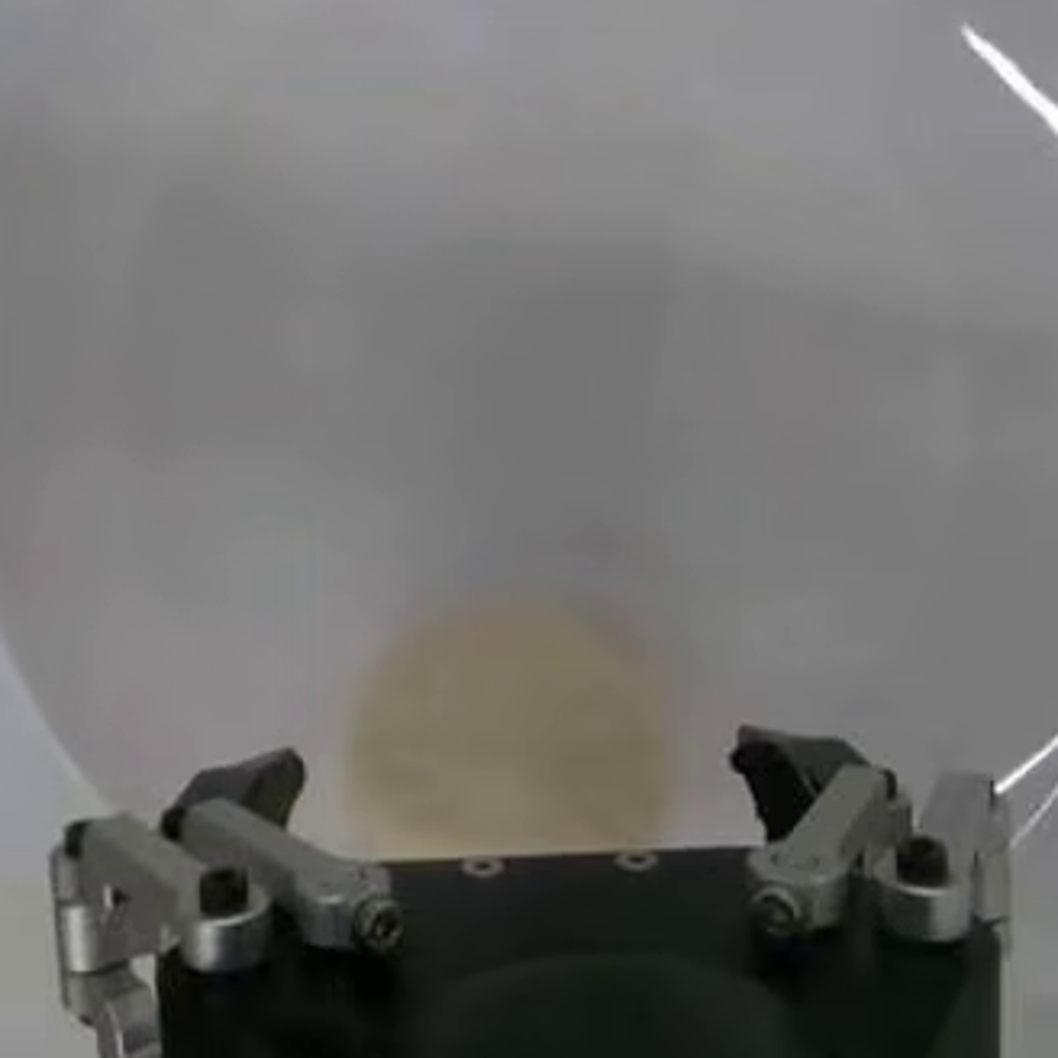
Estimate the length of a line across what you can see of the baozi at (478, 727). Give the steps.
True size ≈ 8.1 cm
Edge pixels: (350, 733), (662, 720)
Size in pixels = √((662 - 350)² + (733 - 720)²) = 312 px
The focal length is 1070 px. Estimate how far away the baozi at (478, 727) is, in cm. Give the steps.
Depth = focal length · true size / size in pixels = 1070 · 8.1 / 312 = 27.8 cm
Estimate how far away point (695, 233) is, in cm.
28.0
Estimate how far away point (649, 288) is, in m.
0.280
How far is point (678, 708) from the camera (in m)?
0.279
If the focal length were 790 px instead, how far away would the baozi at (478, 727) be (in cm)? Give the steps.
Depth = focal length · true size / size in pixels = 790 · 8.1 / 312 = 20.5 cm
